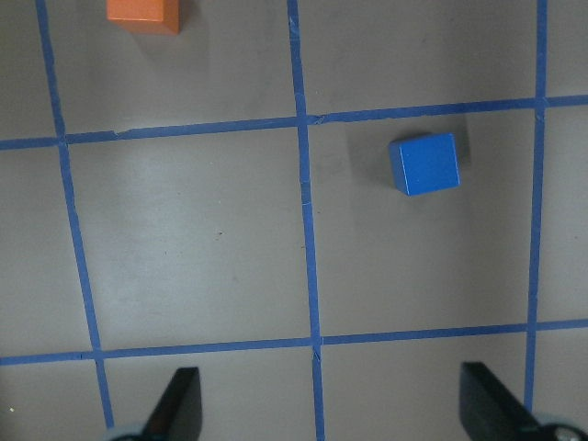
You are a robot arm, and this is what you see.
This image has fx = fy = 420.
> State the up/down offset of the blue block from the gripper's pointing line in the gripper frame. Measure in centimetres. No need to be exact. Don't use digits.
Up nine centimetres
> Please report the left/right offset of the blue block from the gripper. Measure in centimetres. No need to be exact. Don't use digits.
Right ten centimetres
> Project the fingertip-to-blue block vector onto the approach axis: how long is it, in centimetres? No need to be exact. Don't use digits.
Twenty-four centimetres
